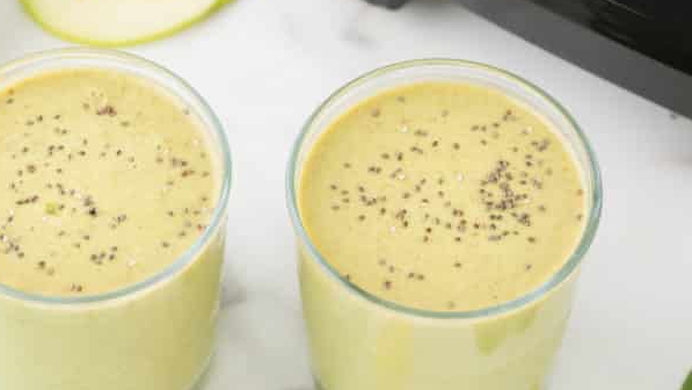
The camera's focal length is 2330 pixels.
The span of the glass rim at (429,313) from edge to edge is 84 mm.
